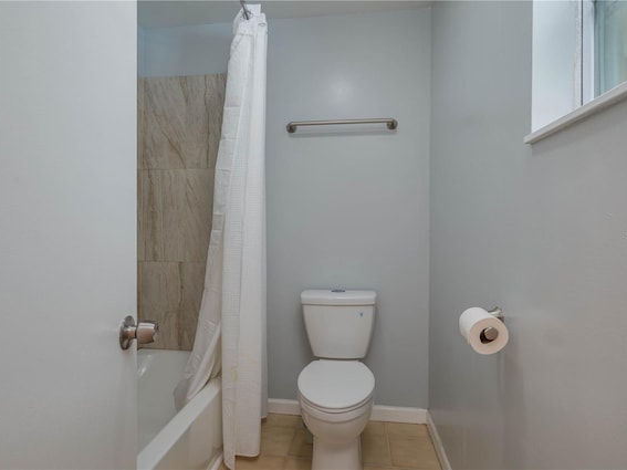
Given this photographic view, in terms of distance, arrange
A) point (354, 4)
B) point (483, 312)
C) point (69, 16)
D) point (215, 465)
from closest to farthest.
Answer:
1. point (69, 16)
2. point (483, 312)
3. point (215, 465)
4. point (354, 4)

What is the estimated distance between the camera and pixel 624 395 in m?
0.49

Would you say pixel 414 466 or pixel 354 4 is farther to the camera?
pixel 354 4

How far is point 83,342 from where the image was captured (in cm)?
55

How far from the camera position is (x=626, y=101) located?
489mm

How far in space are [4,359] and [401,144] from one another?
182 cm

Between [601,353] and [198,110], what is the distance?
1994 mm

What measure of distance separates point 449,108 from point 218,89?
1.28 meters

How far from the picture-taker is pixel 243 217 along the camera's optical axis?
4.72ft

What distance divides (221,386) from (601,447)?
1370 millimetres

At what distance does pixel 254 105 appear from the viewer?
149 cm

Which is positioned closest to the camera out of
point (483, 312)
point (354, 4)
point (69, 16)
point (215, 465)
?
point (69, 16)

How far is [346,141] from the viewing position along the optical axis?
185 centimetres

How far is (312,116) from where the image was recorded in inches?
73.6

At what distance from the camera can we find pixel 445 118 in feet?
4.94

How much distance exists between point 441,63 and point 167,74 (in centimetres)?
160

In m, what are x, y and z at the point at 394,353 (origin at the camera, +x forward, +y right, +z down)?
(1.85, 0.47, 0.69)

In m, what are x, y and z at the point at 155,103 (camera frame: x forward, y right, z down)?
(1.88, -0.95, -0.79)

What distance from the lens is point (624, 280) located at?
50cm

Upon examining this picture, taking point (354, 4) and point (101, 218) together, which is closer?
point (101, 218)

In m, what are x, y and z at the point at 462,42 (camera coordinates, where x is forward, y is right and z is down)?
(1.25, 0.59, -0.76)

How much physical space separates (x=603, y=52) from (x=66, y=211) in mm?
1116

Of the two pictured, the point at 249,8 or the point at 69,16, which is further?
the point at 249,8
